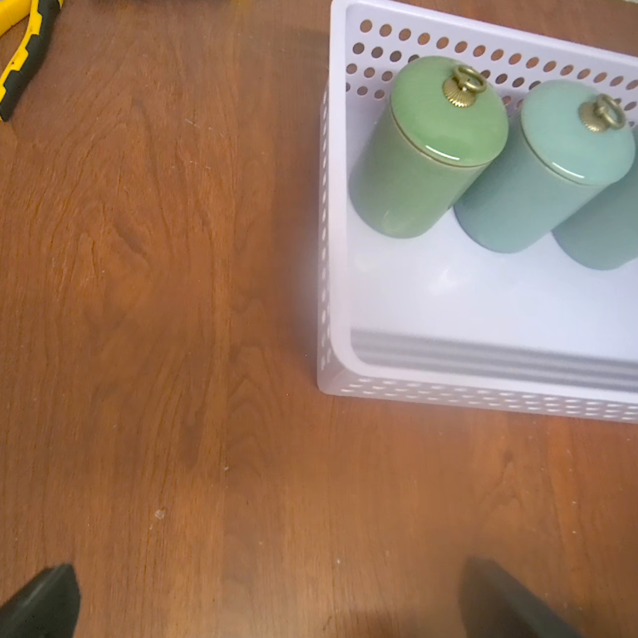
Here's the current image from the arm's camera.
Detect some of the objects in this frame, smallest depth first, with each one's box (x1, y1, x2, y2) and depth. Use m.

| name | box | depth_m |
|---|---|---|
| green ceramic canister | [349, 57, 508, 238] | 0.251 |
| green ceramic canister | [455, 80, 636, 253] | 0.263 |

